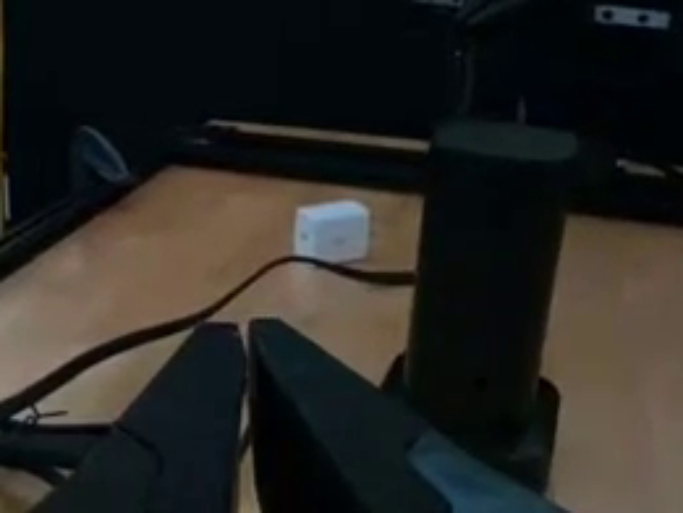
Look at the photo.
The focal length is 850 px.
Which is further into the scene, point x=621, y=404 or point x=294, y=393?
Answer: Point x=621, y=404.
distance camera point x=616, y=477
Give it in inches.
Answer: 16.8 in.
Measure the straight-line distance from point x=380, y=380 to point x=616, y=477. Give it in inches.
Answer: 4.8 in.
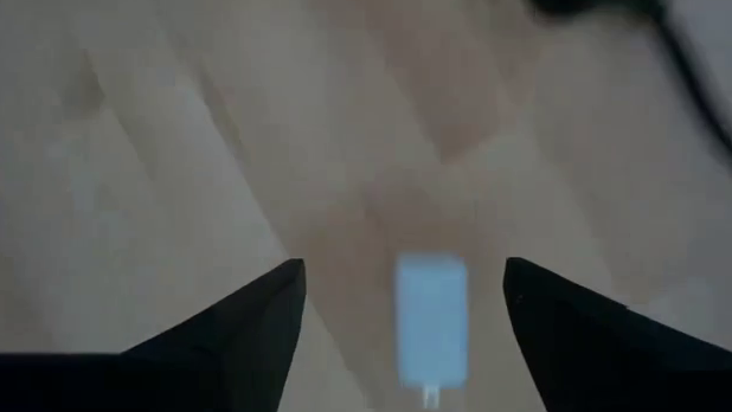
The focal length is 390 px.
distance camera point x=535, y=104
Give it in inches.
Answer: 6.9 in.
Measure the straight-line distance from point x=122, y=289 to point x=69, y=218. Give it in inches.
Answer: 1.8 in.
